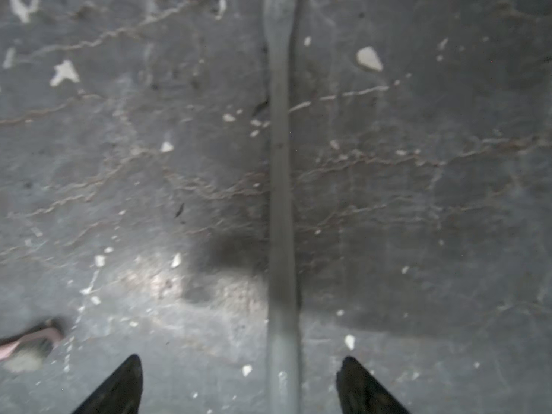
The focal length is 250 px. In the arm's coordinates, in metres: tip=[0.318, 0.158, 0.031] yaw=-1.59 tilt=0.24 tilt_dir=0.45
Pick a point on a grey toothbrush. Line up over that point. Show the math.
Grey toothbrush: pixel (281, 323)
Where the gripper would land: (251, 328)
Error right in the picture ≈ 0.014 m
Error up in the picture ≈ 0.003 m
Picture right, in the arm's axes = (cos(yaw), sin(yaw)) = (cos(-1.59), sin(-1.59)) = (-0.019, -1.000)
Picture up, in the arm's axes = (-sin(yaw), cos(yaw)) = (1.000, -0.019)
Move = error right × picture right + error up × picture up = 0.014 × (-0.019, -1.000) + 0.003 × (1.000, -0.019) = (0.003, -0.014) m
New position = tip + move = (0.318, 0.158) + (0.003, -0.014) = (0.321, 0.144) m
Length of the move = √(0.003² + (-0.014)²) = 0.014 m
Lined up before the move (within 0.02 m)? 0.014 < 0.02, so yes
